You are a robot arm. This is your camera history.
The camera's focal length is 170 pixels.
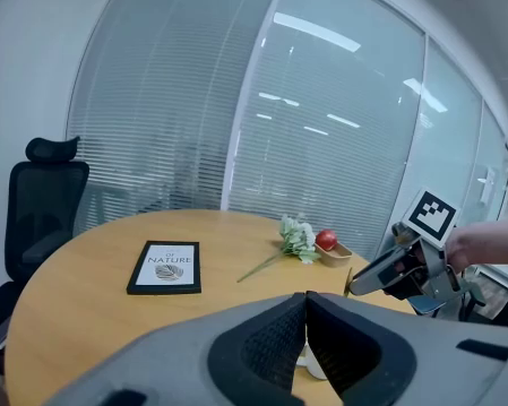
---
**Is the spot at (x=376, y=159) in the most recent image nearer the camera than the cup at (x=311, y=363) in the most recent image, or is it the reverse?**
The cup at (x=311, y=363) in the most recent image.

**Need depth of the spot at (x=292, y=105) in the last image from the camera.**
77.4 cm.

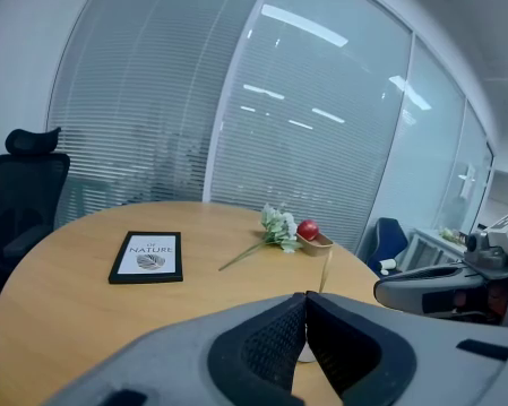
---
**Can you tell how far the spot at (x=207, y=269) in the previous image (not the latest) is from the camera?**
42.0 cm.

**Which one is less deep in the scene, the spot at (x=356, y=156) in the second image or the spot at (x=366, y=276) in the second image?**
The spot at (x=366, y=276) in the second image.

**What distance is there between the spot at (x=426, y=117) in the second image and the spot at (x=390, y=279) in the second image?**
155.2 cm.

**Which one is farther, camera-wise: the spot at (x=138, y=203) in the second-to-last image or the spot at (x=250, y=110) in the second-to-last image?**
The spot at (x=138, y=203) in the second-to-last image.

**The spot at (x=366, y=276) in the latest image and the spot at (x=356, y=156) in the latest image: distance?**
75.6 cm.

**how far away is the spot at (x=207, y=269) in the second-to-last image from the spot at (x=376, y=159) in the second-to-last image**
102.8 cm.

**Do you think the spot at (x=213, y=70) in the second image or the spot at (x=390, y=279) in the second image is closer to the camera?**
The spot at (x=390, y=279) in the second image.

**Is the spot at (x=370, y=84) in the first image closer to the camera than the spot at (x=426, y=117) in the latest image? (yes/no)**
Yes.

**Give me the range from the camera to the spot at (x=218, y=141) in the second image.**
82.7 cm.

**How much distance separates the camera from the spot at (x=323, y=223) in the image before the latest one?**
93.0 cm.

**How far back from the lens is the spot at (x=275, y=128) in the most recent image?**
82.5 cm.

